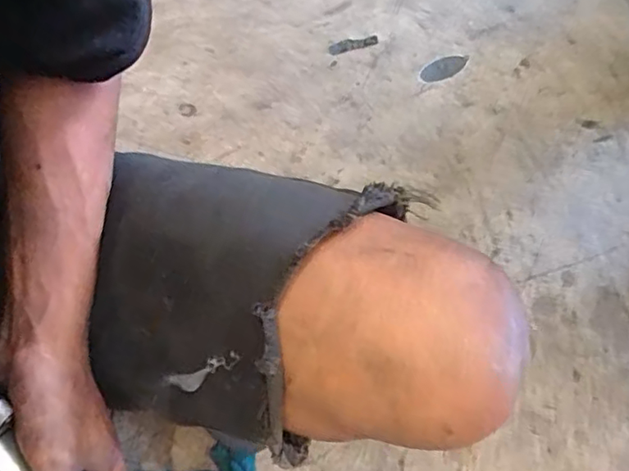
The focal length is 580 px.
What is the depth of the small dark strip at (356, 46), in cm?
80.8
